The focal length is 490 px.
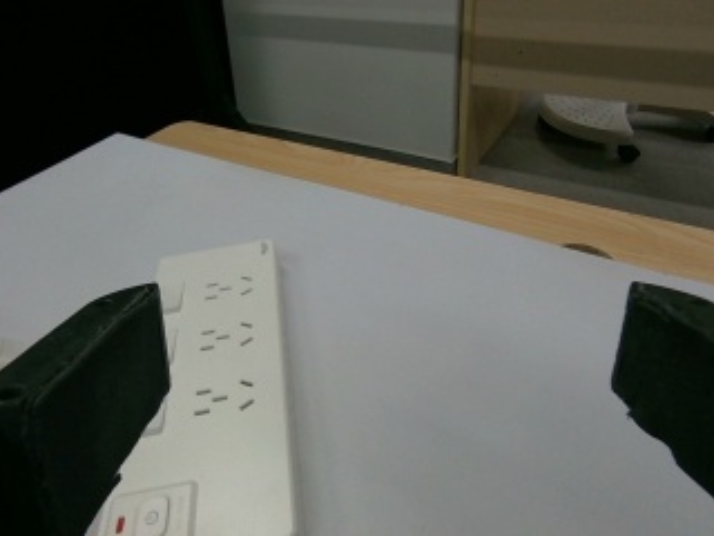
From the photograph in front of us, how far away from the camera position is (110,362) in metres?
0.072

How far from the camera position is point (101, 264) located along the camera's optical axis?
0.393 metres

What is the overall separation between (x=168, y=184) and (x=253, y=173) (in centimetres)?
8.8

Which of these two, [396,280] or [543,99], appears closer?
[396,280]

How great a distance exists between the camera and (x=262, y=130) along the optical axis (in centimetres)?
173.9

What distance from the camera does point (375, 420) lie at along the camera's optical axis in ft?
0.856

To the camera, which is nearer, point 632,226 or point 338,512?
point 338,512

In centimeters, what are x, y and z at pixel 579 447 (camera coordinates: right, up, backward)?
(10.9, -8.9, -24.0)

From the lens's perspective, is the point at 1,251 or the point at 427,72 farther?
the point at 427,72

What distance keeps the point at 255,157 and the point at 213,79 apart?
993 millimetres

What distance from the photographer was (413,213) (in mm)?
410

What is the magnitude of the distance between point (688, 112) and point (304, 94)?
1.338 m

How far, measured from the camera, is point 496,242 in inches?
14.62

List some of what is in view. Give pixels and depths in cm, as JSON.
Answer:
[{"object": "strip", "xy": [226, 387], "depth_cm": 25.6}]

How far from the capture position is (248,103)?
1707mm

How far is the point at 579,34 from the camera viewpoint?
1192 mm

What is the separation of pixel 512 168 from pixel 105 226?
1415mm

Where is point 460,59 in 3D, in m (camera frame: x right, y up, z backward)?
(0.286, 0.577, -1.341)
